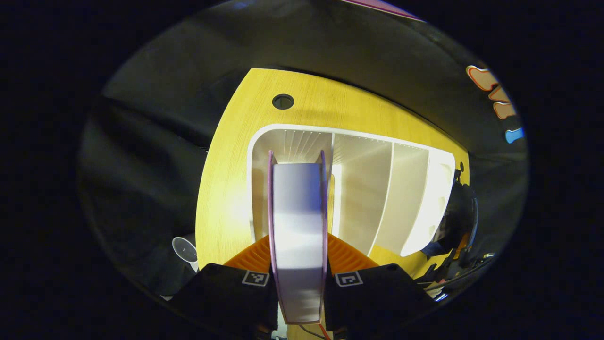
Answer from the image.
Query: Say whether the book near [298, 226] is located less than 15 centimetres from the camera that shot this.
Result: yes
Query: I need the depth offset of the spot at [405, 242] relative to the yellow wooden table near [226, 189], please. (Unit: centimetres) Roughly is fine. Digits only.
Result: -10
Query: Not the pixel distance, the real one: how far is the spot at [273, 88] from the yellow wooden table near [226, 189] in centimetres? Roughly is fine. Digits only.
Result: 30
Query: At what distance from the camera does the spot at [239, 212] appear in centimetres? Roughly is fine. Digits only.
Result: 30
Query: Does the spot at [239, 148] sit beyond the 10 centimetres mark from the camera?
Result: yes
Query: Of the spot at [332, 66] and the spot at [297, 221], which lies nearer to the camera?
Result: spot at [297, 221]
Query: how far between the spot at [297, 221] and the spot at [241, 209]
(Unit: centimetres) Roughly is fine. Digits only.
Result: 24
